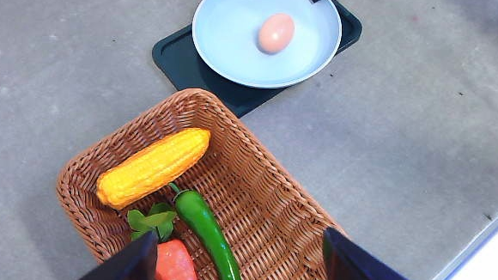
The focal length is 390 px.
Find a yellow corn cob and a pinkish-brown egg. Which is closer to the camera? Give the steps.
Yellow corn cob: pixel (153, 167), depth ≈ 41.5 cm
Pinkish-brown egg: pixel (275, 33), depth ≈ 53.2 cm
Compare the depths: 41.5 < 53.2
Answer: yellow corn cob
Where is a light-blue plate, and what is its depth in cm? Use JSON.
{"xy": [226, 34], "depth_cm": 56.7}
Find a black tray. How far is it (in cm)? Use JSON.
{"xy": [175, 64], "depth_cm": 54.5}
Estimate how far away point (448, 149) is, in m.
0.484
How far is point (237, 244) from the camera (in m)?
0.422
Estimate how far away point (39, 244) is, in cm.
44.2
